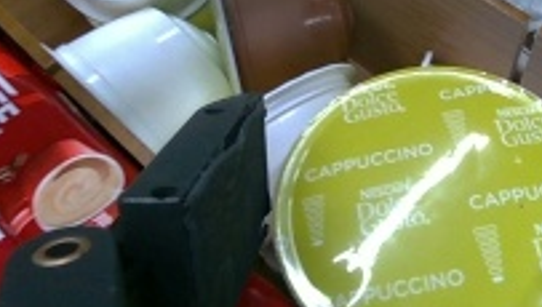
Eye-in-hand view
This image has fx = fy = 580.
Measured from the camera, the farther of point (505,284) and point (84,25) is point (84,25).
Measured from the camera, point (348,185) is 0.10 metres away.
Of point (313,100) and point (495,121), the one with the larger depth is point (313,100).
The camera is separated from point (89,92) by 0.12 metres.
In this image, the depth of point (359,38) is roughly 0.16 metres.
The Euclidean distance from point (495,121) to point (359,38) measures 0.07 metres.
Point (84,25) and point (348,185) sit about 0.13 metres from each other.
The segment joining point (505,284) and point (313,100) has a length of 0.06 metres.
